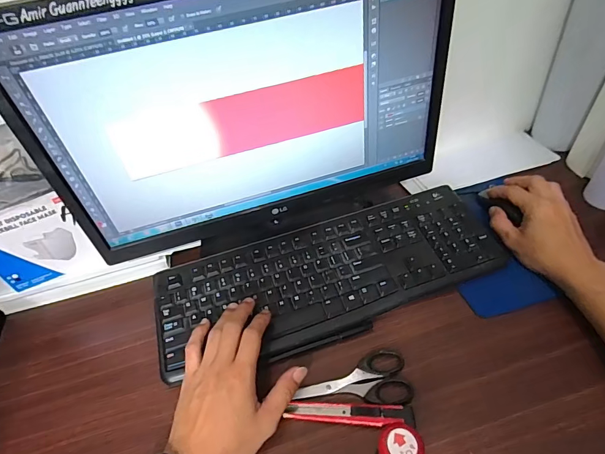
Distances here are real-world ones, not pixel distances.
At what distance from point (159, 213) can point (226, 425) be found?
0.781ft

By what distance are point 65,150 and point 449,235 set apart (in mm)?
454

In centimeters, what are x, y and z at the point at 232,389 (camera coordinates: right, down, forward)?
(-6.7, 15.6, 35.3)

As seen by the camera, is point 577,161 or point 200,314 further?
point 577,161

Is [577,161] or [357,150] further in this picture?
[577,161]

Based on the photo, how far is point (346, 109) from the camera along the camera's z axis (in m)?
0.415

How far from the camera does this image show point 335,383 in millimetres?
396

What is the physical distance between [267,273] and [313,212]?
14.2 cm

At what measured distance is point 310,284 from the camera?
0.461 m

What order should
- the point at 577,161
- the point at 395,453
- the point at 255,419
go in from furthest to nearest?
1. the point at 577,161
2. the point at 255,419
3. the point at 395,453

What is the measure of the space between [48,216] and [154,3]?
0.887 feet

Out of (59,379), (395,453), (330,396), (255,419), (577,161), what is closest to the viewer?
(395,453)

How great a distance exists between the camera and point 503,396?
1.227ft

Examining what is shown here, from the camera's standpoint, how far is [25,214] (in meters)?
0.411

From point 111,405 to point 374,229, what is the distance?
38.0 centimetres

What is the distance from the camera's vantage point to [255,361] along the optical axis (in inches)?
14.50

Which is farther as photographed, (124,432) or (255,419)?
(124,432)

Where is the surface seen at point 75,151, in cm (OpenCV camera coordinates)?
(-22.0, -7.3, 35.5)

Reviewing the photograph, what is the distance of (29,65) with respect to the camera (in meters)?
0.301

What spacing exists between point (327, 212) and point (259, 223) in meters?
0.107

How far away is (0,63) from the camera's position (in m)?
0.294

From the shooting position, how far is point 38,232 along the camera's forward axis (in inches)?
16.86

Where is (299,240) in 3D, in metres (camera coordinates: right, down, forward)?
(-0.005, 0.018, 0.502)
